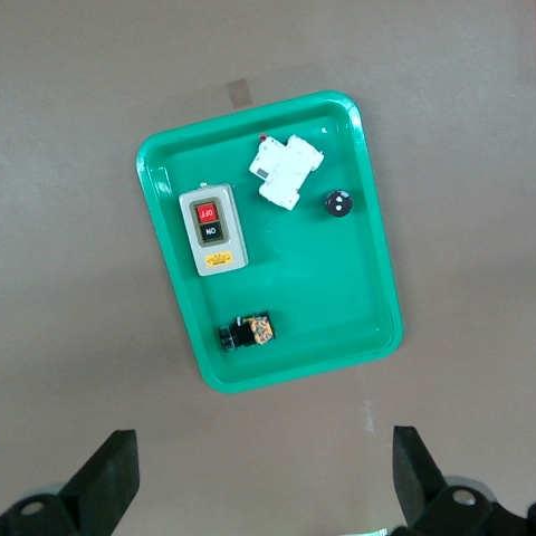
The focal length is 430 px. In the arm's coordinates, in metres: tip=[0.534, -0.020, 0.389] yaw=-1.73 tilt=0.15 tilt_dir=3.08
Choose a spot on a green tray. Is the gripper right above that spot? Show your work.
Green tray: at (317, 273)
Where the gripper would land: (282, 248)
Offset right in the image ≈ 0.045 m
Offset up in the image ≈ -0.032 m
Image right, in the arm's axes = (cos(yaw), sin(yaw)) = (cos(-1.73), sin(-1.73)) = (-0.159, -0.987)
Image up, in the arm's axes = (-sin(yaw), cos(yaw)) = (0.987, -0.159)
Move = offset right × image right + offset up × image up = 0.045 × (-0.159, -0.987) + (-0.032) × (0.987, -0.159) = (-0.039, -0.039) m
Target = tip + move = (0.534, -0.020) + (-0.039, -0.039) = (0.495, -0.059) m
Length of the move = √((-0.039)² + (-0.039)²) = 0.055 m
Lined up (within 0.02 m)? 0.055 ≥ 0.02, so no
